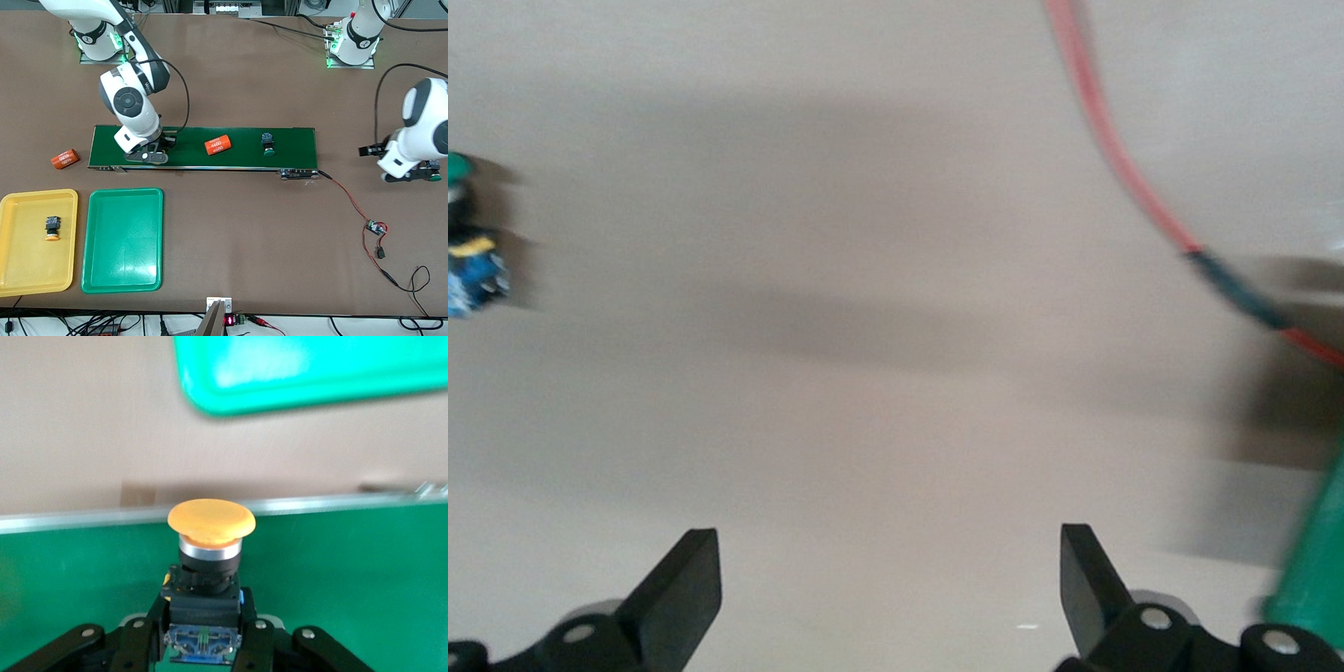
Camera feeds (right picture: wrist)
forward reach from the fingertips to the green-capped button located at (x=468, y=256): 0.13 m
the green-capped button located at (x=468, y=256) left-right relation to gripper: left
